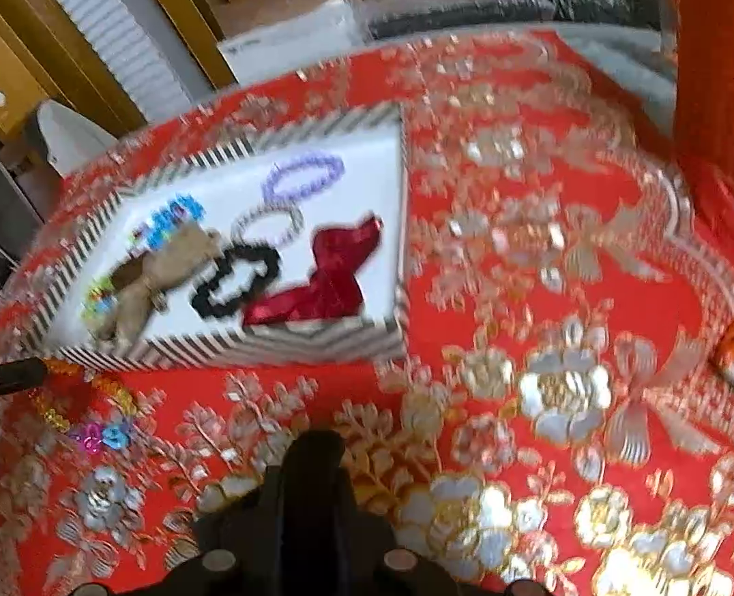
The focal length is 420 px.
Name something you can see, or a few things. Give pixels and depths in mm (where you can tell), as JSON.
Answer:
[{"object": "bracelet", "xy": [93, 410]}, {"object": "tray", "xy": [318, 342], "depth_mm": 203}]

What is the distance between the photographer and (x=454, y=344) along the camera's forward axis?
0.209 meters

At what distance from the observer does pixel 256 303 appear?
24.7 centimetres

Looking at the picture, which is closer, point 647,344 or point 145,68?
point 647,344

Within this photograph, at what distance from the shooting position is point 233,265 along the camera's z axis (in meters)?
0.293

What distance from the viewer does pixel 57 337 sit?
1.015 ft

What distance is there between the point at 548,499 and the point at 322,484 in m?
0.105

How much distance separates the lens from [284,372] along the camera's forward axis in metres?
0.226

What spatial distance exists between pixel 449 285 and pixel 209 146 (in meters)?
0.386

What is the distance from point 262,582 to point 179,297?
263 millimetres

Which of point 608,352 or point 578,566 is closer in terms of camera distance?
point 578,566

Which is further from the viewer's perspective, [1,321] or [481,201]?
[1,321]

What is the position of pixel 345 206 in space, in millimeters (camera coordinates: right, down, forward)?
(-14, -68, 303)

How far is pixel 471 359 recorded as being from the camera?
201mm

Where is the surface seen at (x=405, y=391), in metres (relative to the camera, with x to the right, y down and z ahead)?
(0.019, 0.045, 0.200)

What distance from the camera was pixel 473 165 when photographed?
11.83 inches

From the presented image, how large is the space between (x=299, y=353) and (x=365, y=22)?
0.629m

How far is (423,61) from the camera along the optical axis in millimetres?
468
